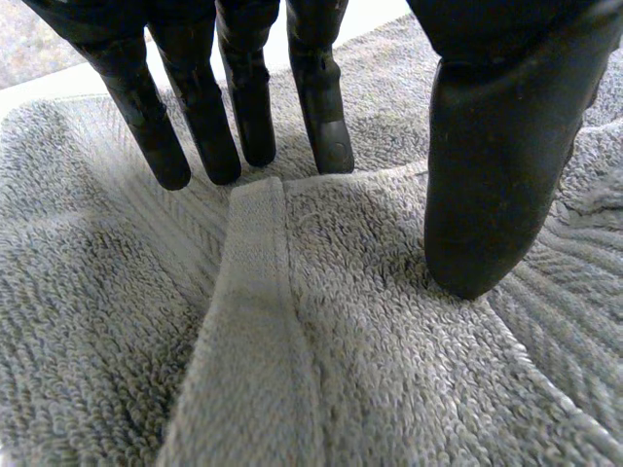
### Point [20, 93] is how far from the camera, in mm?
The estimated depth of point [20, 93] from the camera is 396mm.

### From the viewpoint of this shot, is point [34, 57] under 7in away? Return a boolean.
False

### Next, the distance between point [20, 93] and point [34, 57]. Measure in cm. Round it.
The Euclidean distance from point [20, 93] to point [34, 57] measures 5cm.

